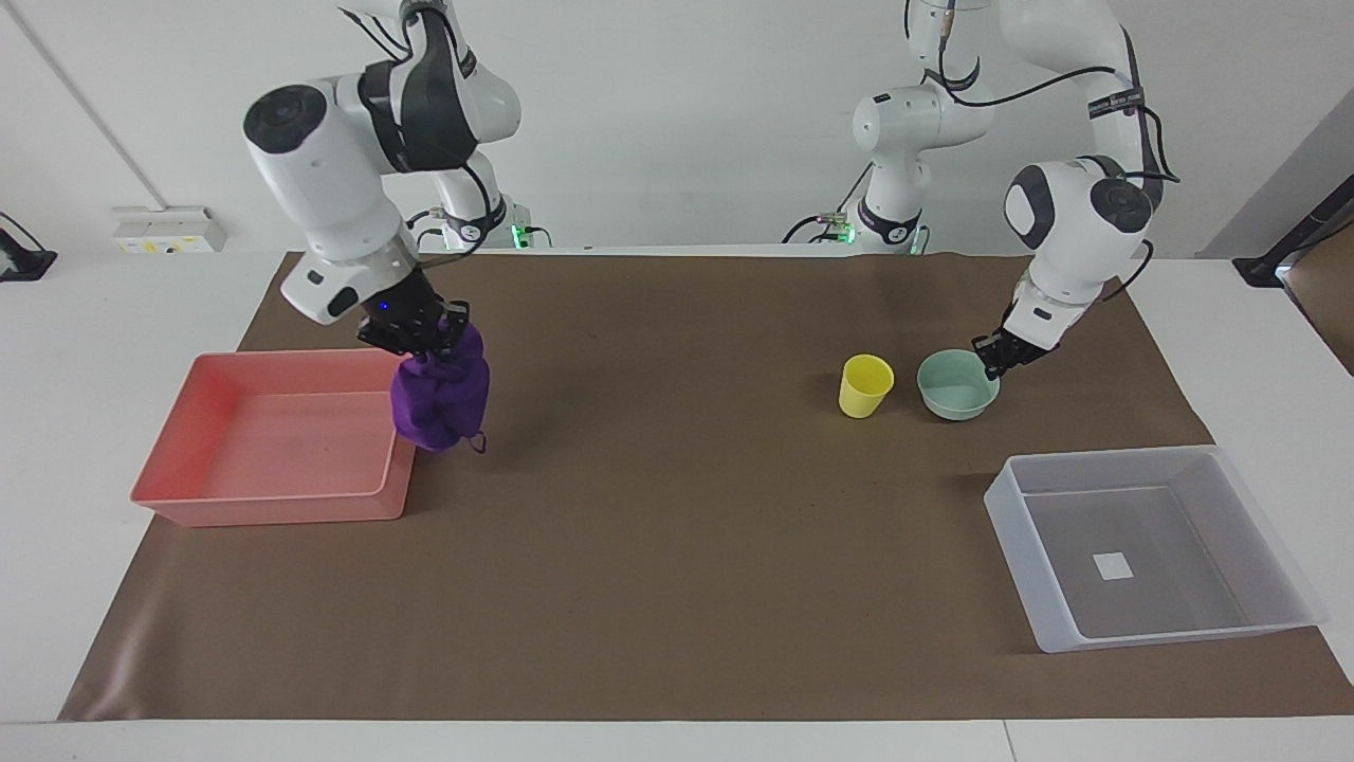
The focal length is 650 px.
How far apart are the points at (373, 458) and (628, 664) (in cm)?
48.4
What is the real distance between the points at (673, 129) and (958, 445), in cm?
113.5
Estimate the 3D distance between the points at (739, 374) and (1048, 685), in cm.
59.7
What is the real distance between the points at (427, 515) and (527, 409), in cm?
21.7
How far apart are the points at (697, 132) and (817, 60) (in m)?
0.344
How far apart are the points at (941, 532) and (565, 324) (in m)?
0.688
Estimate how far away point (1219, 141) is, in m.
1.820
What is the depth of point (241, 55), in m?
1.507
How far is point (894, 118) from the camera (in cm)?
109.1
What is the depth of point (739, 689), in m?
0.800
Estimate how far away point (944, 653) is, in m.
0.829
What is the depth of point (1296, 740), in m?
0.787
